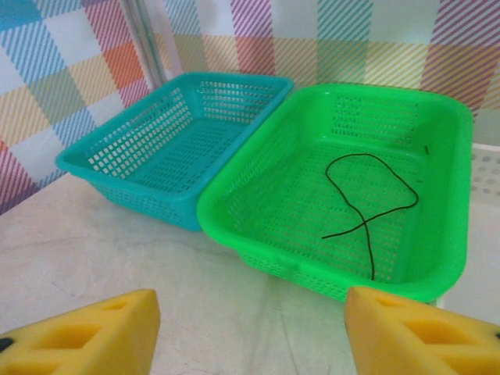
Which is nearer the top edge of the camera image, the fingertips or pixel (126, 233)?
pixel (126, 233)
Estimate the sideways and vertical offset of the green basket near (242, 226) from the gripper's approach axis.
left 0.8 cm, then down 15.7 cm
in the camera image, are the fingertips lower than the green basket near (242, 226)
yes
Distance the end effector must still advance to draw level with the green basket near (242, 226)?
28.1 cm
